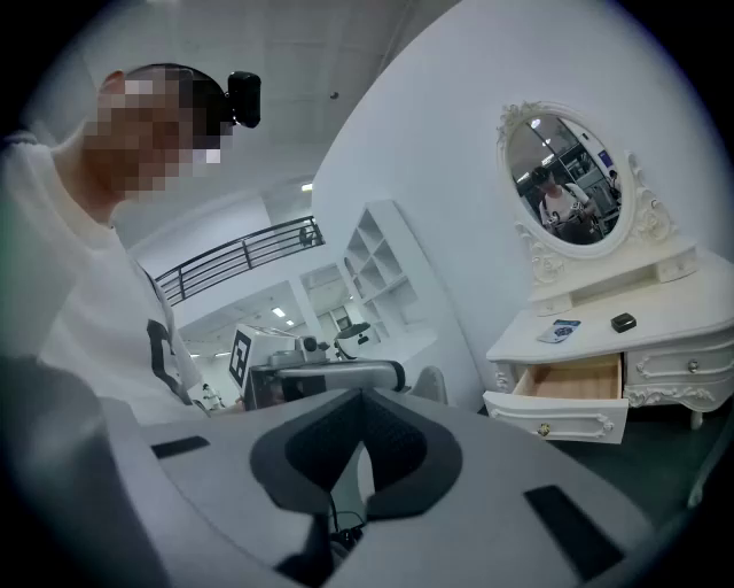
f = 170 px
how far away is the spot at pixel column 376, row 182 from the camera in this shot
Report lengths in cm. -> Around 138.6 cm.
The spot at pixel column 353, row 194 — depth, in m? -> Somewhere near 1.788 m.
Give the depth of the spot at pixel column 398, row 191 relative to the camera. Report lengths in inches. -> Close to 48.3 in.
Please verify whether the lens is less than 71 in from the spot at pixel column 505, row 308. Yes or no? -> yes
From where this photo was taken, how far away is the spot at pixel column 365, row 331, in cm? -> I'd say 241.6 cm.
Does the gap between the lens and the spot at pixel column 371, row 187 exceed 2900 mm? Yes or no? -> no
